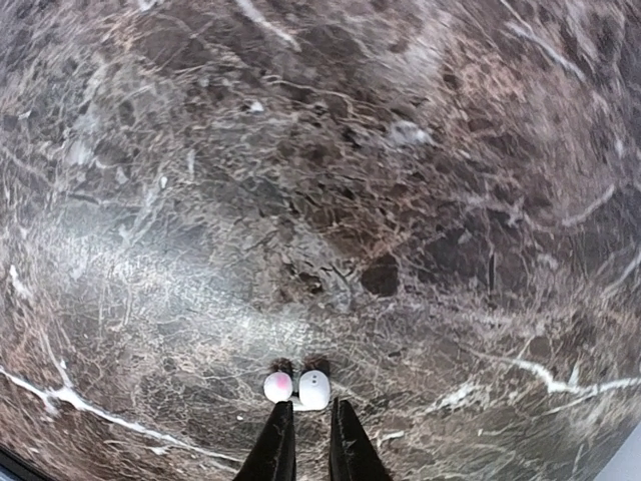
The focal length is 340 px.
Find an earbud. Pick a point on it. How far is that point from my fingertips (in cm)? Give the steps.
Where the fingertips would meet: at (312, 415), depth ≈ 9.4 cm
Earbud: at (314, 390), depth ≈ 13.1 cm
Ahead = object depth − fingertip depth = 13.1 − 9.4 = 3.7 cm
Right of the fingertips ≈ 0.1 cm
Down from the fingertips ≈ 0.9 cm
Straight-line distance = √(ahead² + right² + down²) = √(3.7² + 0.1² + 0.9²) = 3.8 cm
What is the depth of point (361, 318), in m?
0.14
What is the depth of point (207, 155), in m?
0.12
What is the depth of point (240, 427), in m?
0.15
